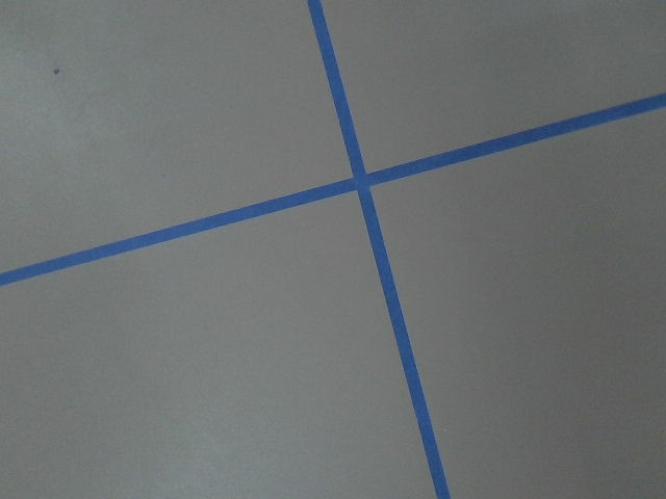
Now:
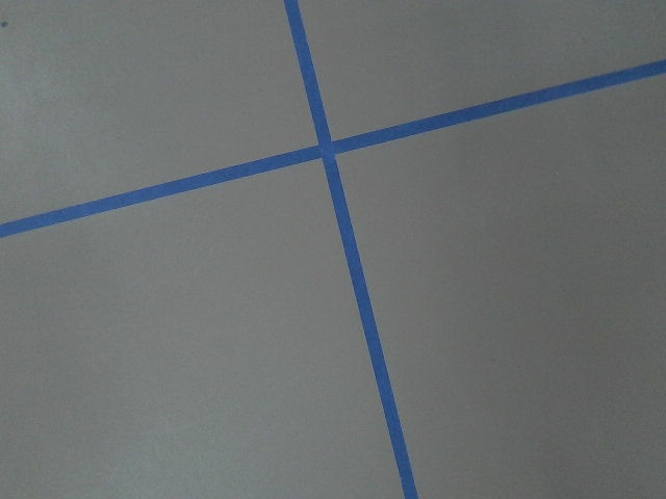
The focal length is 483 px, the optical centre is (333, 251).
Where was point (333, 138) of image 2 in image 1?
[367, 171]
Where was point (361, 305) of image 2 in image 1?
[397, 331]
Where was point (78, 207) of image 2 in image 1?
[129, 241]
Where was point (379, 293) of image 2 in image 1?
[414, 320]
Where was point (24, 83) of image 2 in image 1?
[76, 125]
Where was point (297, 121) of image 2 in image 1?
[332, 154]
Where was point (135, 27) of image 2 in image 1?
[177, 69]
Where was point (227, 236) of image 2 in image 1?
[267, 266]
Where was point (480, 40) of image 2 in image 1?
[512, 69]
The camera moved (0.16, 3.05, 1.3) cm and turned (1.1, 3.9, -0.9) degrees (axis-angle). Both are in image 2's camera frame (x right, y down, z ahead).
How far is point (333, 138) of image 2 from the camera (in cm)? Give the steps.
Match in image 1: (367, 171)
Lens distortion: small
Corrected for the turn = (367, 171) rotated by (-1.1, -3.9, 0.9) degrees = (335, 181)
Parallax in y = 181 − 138 = 43 px
Pixels from centre = 181 − 251 = -70 px
Depth = (focal length × move down − pixels from centre × move ahead) / parallax = (483 × 3.05 − (-70) × 1.3) / 43 = (1473.15 − (-91)) / 43 = 1564.15 / 43 = 36.4 cm
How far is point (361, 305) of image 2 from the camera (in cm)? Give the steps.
Match in image 1: (397, 331)
Lens distortion: small
Corrected for the turn = (397, 331) rotated by (-1.1, -3.9, 0.9) degrees = (363, 341)
Parallax in y = 341 − 305 = 36 px
Pixels from centre = 341 − 251 = 90 px
Depth = (focal length × move down − pixels from centre × move ahead) / parallax = (483 × 3.05 − 90 × 1.3) / 36 = (1473.15 − 117) / 36 = 1356.15 / 36 = 37.7 cm
